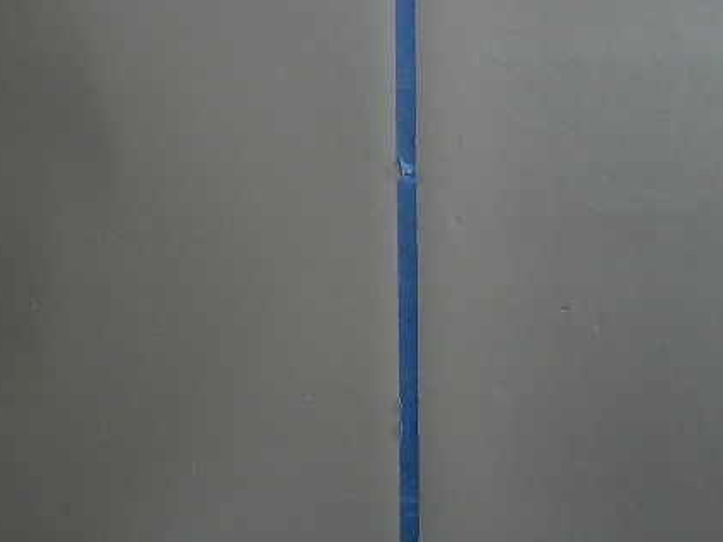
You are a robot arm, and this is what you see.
Input: Range to the point at (367,275)? Answer in a sentence.
Output: It's about 401 mm away.
Input: How far apart are the point at (367,275) and the point at (514,391) in real space, point to point? Tell me briefly.
Output: About 93 mm, straight-line.
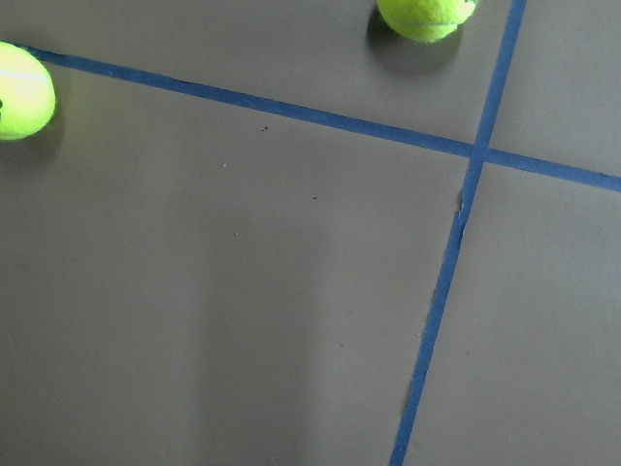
Input: Range to the point at (400,358)? Answer in a sentence.
Output: It's about 344 mm away.
Input: How far apart are the point at (512,355) and the point at (270,280) in real space, point to point? Tell me briefly.
Output: About 191 mm, straight-line.
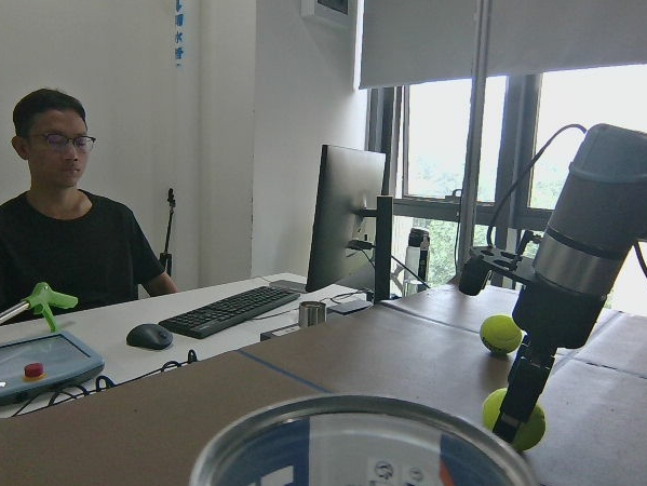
Input: Range to the point at (342,267)? Answer in a sentence.
Output: It's about 1229 mm away.
Input: How far apart are the point at (5,468) and the point at (258,205) in real space, point to point? Tell me briefly.
Output: About 2040 mm, straight-line.
